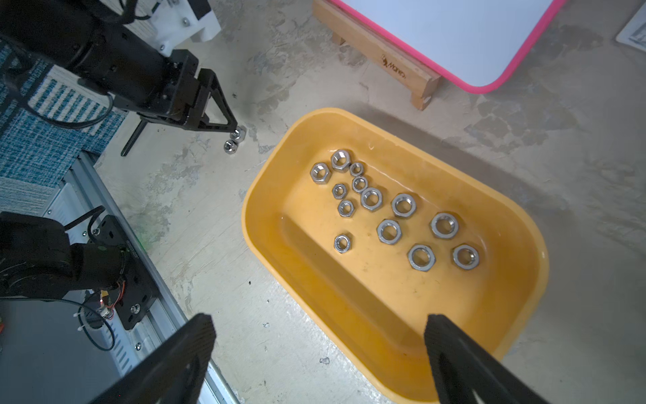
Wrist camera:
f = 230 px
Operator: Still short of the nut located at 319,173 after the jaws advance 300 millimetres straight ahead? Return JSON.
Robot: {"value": false}
